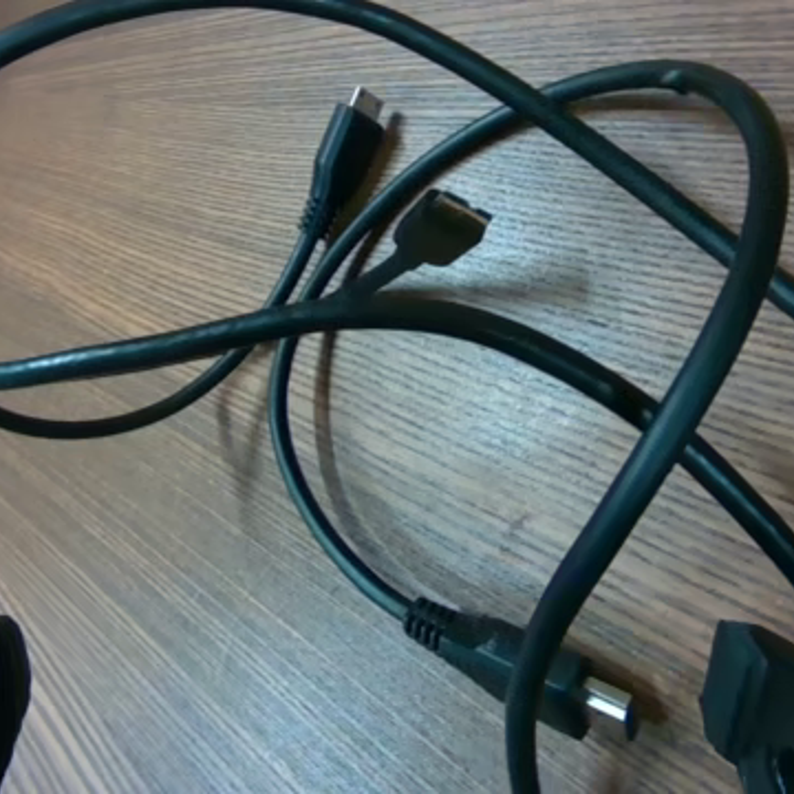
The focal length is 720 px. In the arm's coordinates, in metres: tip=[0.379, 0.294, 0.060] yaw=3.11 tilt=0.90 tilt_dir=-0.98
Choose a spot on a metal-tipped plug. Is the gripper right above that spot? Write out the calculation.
Metal-tipped plug: pixel (596, 706)
Spot straight below the gripper: (580, 632)
Gap right in the picture ≈ 0.004 m
Gap up in the picture ≈ -0.014 m
Picture right, in the arm's axes = (cos(yaw), sin(yaw)) = (cos(3.11), sin(3.11)) = (-1.000, 0.032)
Picture up, in the arm's axes = (-sin(yaw), cos(yaw)) = (-0.032, -1.000)
Move = gap right × picture right + gap up × picture up = 0.004 × (-1.000, 0.032) + (-0.014) × (-0.032, -1.000) = (-0.004, 0.014) m
Goal = tip + move = (0.379, 0.294) + (-0.004, 0.014) = (0.375, 0.308) m
Distance to move = √((-0.004)² + 0.014²) = 0.015 m
Lined up (within 0.02 m)? 0.015 < 0.02, so yes
